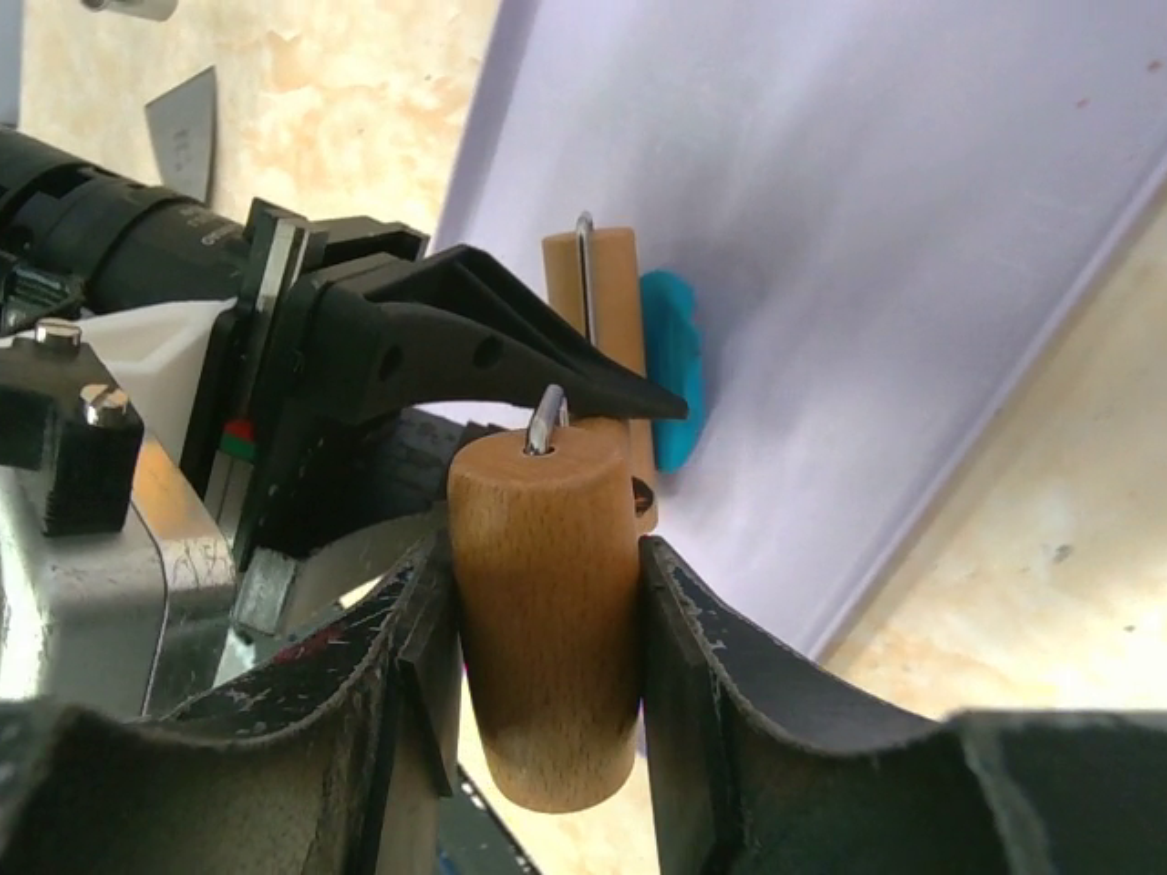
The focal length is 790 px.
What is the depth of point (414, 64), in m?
0.343
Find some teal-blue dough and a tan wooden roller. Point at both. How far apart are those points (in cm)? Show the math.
Teal-blue dough: pixel (675, 350), depth ≈ 26.1 cm
Tan wooden roller: pixel (540, 509), depth ≈ 11.6 cm
Difference across the image ≈ 5.6 cm
Depth difference = 26.1 - 11.6 = 14.5 cm
Distance = √(difference across the image² + depth difference²) = √(5.6² + 14.5²) = 15.5 cm
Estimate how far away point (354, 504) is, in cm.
17.8
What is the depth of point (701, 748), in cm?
7.9
